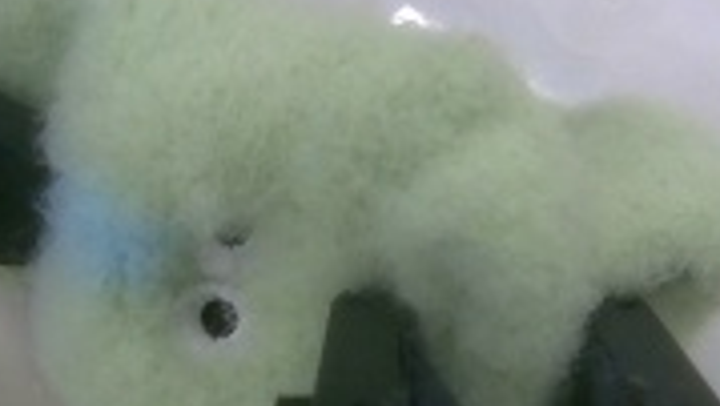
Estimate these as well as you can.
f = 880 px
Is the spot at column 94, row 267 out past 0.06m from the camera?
Yep.
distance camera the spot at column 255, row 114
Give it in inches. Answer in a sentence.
The estimated depth of the spot at column 255, row 114 from the camera is 3.7in.
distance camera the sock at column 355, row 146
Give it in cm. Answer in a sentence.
The range from the camera to the sock at column 355, row 146 is 9.0cm.
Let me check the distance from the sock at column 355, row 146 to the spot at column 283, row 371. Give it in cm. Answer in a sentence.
A string stretched from the sock at column 355, row 146 to the spot at column 283, row 371 would measure 2.8cm.
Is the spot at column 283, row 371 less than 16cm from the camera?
Yep.
